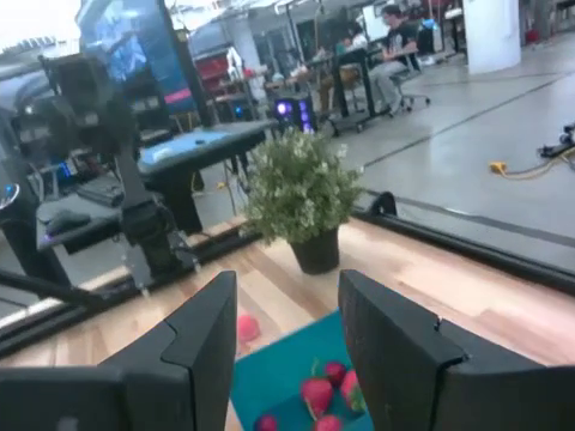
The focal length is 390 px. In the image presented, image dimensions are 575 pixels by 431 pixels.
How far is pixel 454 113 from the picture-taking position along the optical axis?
484.6cm

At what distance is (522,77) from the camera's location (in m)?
5.371

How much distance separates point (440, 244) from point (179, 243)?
51.0 cm

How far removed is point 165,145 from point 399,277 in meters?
1.038

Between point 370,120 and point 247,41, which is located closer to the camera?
point 247,41

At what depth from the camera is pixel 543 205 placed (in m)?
2.479

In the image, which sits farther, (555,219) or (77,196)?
(555,219)

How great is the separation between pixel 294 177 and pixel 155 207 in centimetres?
28.7

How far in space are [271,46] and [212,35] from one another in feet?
2.513

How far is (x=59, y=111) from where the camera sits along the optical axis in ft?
1.462

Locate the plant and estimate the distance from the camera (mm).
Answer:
(301,193), 526 mm

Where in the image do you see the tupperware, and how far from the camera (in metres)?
(298,377), 0.412 metres

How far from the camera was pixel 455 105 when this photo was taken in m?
5.091

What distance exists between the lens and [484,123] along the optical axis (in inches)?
164.52

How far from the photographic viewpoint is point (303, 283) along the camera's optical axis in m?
0.617

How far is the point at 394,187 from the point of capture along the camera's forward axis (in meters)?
3.306

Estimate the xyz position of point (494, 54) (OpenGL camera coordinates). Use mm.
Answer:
(2764, 2169, -5484)

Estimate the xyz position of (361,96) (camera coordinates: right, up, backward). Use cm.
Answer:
(100.8, 165.5, -552.2)
